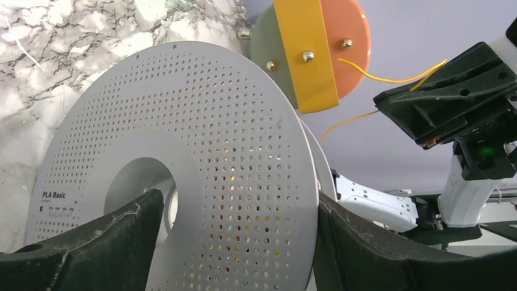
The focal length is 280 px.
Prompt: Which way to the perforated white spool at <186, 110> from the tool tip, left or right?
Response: Left.

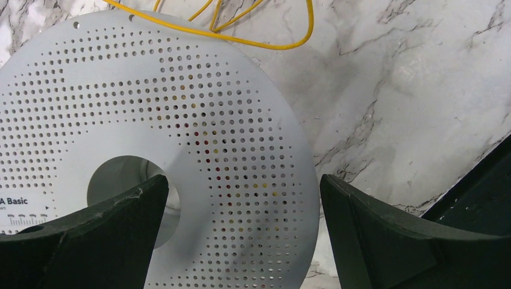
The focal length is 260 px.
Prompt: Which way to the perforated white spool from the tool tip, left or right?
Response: Left.

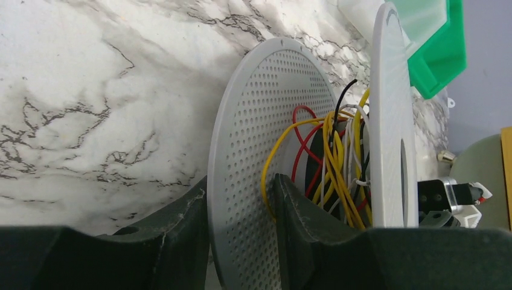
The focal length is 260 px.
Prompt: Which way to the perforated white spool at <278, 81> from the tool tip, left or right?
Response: Right.

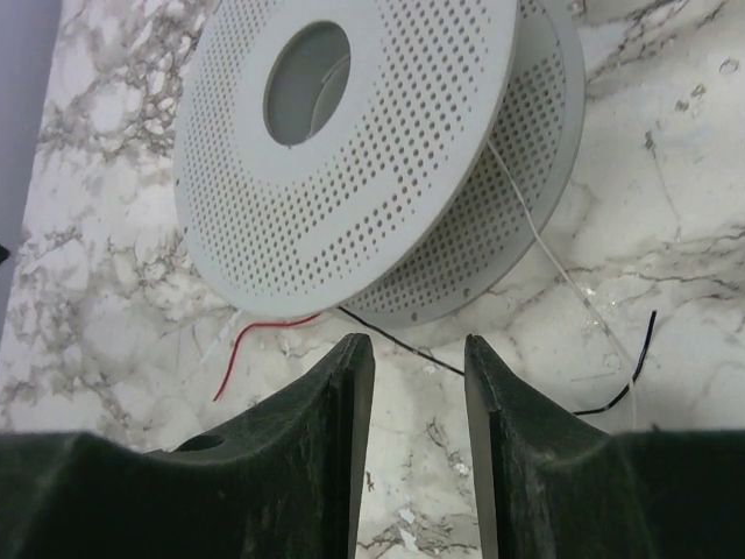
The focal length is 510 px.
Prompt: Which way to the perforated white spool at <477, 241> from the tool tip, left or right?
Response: Right.

